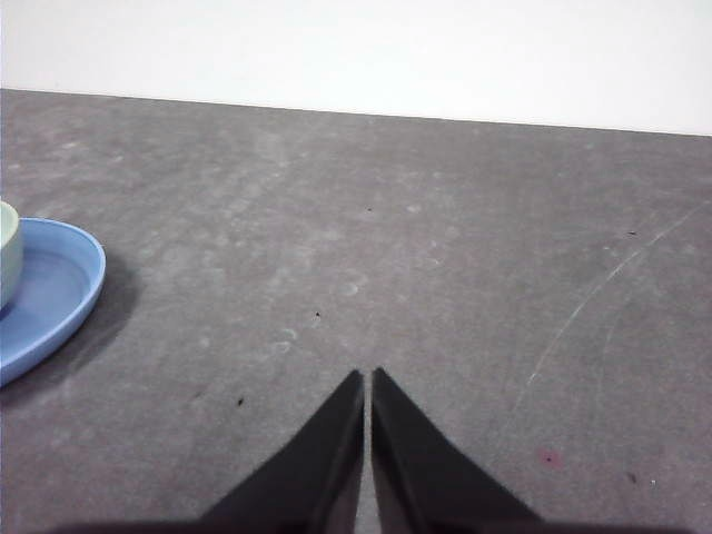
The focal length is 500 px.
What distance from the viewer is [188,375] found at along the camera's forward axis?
0.285 metres

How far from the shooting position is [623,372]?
0.962ft

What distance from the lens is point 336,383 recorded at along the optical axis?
282 mm

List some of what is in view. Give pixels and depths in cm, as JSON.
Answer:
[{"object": "bowl", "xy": [7, 250], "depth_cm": 28.6}]

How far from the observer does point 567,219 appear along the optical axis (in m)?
0.454

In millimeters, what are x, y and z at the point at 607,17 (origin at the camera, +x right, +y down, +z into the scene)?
(292, -298, 604)

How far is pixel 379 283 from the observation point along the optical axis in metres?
0.366

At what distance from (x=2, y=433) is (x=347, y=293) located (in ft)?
0.683

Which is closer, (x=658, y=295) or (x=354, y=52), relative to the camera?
(x=658, y=295)

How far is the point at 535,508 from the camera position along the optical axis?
0.222m

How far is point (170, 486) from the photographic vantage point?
8.97 inches

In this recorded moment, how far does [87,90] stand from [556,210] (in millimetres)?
703

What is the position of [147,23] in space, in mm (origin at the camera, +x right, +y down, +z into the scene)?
(-300, -334, 697)

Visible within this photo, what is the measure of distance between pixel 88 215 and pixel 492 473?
15.62 inches

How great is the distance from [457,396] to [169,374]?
16.2 cm

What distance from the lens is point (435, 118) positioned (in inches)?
27.69

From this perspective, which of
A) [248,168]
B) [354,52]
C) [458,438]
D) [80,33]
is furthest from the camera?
[80,33]

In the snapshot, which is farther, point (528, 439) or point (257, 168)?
point (257, 168)
